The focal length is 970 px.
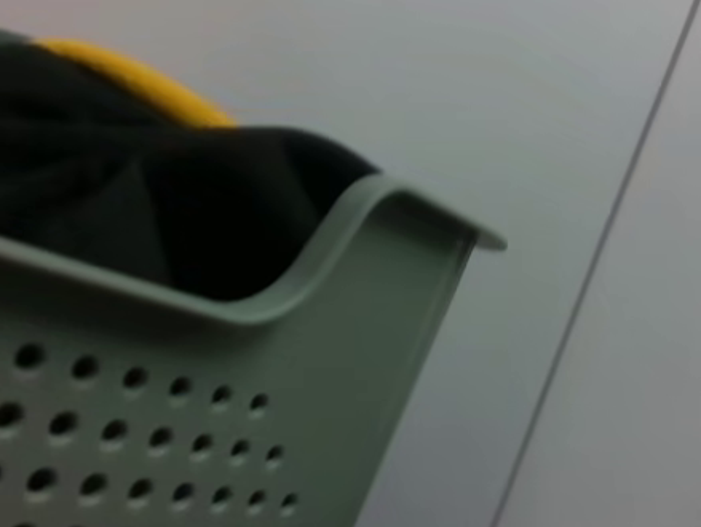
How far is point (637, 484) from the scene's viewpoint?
0.65 meters

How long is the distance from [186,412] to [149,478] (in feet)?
0.05

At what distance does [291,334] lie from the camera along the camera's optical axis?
0.21 metres

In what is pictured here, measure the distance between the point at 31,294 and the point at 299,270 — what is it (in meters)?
0.06

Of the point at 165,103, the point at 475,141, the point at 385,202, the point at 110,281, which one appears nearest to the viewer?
the point at 110,281

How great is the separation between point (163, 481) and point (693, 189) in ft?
1.64

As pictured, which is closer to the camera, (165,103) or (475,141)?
(165,103)

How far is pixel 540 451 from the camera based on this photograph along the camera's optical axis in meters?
0.60

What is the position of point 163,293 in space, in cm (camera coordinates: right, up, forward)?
(-3.3, -0.5, 17.4)

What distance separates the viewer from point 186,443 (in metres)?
0.20

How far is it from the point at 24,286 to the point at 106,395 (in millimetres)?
30

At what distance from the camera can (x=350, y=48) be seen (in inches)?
18.67

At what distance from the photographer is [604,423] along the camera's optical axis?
623mm

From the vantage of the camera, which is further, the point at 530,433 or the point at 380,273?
the point at 530,433

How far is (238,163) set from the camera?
0.21 meters

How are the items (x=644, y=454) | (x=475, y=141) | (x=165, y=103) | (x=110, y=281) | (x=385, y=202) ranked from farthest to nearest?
(x=644, y=454) → (x=475, y=141) → (x=165, y=103) → (x=385, y=202) → (x=110, y=281)

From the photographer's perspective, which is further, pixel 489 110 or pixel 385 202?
pixel 489 110

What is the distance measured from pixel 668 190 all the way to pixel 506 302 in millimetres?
139

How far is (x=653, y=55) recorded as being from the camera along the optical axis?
577 millimetres

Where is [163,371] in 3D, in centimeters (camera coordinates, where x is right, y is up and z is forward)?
(-3.7, -2.1, 19.3)

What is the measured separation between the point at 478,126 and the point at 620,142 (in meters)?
0.11

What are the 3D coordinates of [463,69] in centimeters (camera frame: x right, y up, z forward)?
(5.9, 10.1, 50.9)

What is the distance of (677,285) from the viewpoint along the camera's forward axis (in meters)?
0.63
